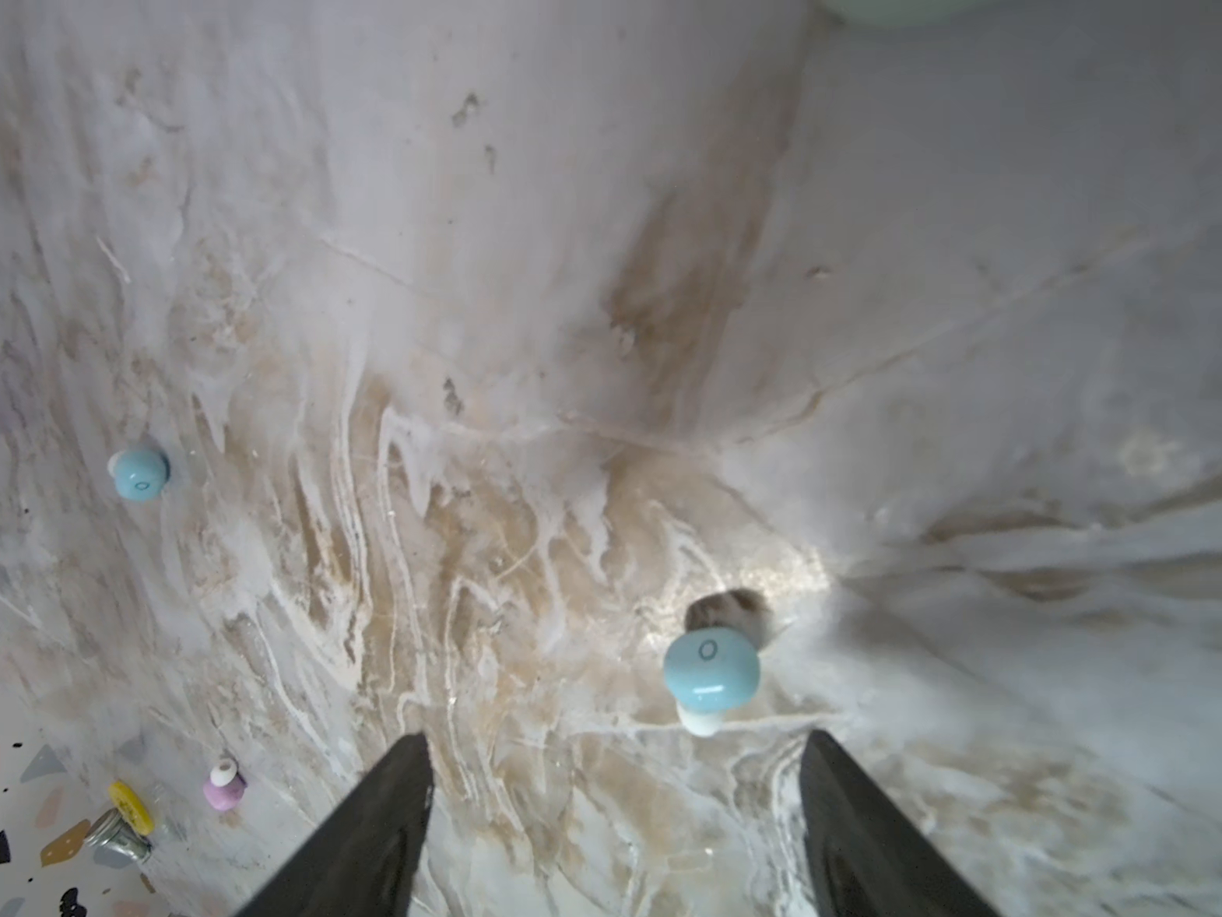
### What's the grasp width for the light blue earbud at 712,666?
20mm

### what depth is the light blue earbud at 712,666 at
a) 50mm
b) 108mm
b)

